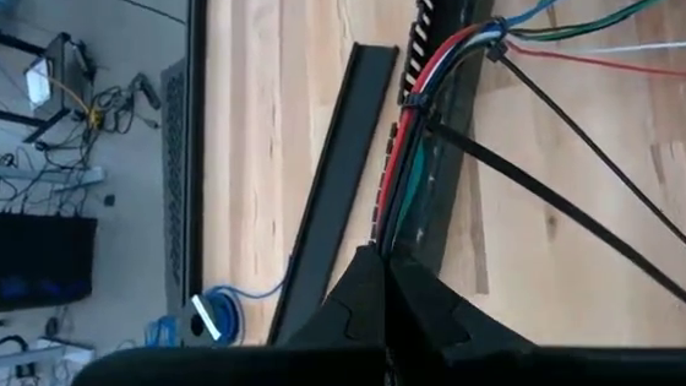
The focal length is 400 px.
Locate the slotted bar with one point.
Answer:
[445, 161]

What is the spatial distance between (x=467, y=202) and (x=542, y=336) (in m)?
0.115

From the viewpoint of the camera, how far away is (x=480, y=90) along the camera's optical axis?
33.5cm

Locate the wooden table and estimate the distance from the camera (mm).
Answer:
(273, 99), 477 mm

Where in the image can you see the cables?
(417, 124)

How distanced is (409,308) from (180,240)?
20.03 inches

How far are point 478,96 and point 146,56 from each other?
2.485 metres

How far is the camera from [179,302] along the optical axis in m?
0.524

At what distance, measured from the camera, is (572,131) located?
0.958 ft

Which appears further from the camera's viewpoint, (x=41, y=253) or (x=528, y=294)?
(x=41, y=253)

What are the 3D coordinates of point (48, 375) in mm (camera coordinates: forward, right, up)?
(2541, -1902, -1180)

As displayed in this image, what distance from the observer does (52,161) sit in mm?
2652

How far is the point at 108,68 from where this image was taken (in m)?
2.609

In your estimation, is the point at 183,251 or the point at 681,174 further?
the point at 183,251

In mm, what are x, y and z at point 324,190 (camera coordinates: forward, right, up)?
(416, -20, 2)

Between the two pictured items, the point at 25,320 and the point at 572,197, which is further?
the point at 25,320

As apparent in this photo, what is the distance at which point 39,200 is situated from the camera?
8.052 ft

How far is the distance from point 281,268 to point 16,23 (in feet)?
15.252

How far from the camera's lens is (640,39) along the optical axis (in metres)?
0.274

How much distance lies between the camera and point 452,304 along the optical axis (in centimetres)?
7.2
